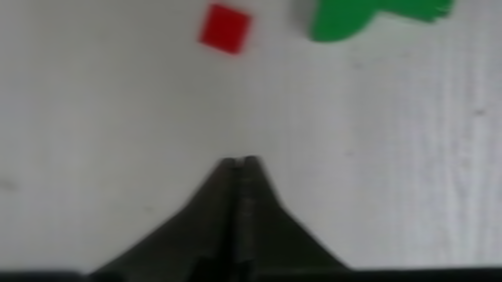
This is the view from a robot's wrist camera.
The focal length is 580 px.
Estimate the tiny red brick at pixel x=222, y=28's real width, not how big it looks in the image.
1.6 cm
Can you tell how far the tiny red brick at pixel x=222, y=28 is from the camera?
22.2 cm
